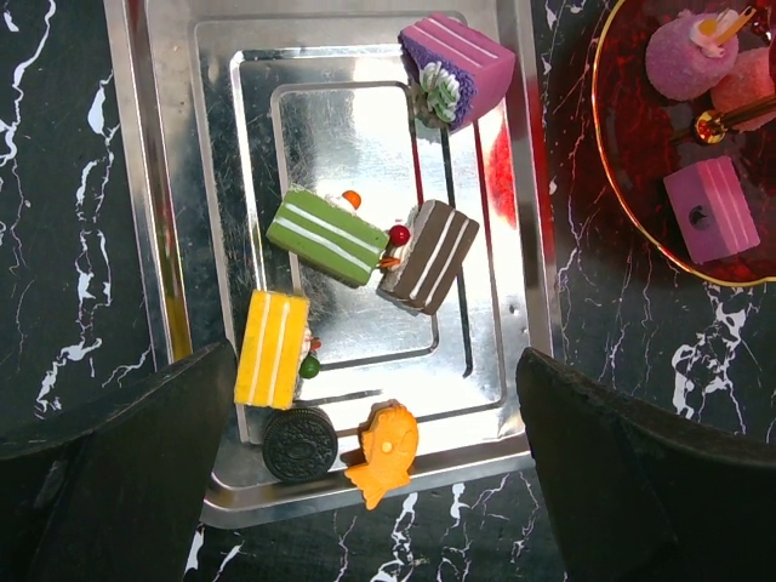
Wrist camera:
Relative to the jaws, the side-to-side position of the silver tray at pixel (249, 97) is eight centimetres to the left.
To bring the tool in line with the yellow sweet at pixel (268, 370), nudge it left.
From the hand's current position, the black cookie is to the left.
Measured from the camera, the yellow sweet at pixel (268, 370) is twenty-seven centimetres away.
